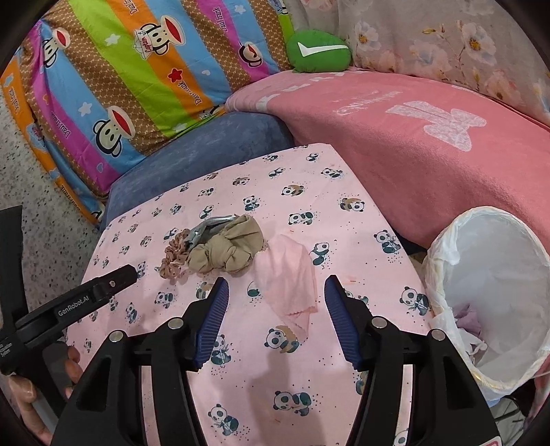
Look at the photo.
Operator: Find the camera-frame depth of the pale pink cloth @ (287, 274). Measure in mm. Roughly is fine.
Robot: 237 mm
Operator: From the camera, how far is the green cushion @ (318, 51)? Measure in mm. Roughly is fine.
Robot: 798 mm
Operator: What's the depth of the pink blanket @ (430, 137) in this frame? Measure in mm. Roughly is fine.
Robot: 278 mm
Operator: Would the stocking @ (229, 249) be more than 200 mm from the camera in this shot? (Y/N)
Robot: Y
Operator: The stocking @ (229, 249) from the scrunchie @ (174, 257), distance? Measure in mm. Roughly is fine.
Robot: 87 mm
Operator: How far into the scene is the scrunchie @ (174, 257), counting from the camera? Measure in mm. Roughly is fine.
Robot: 265 mm
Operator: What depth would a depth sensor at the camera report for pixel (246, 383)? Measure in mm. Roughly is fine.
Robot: 167 mm
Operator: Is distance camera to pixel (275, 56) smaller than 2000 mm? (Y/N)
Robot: Y
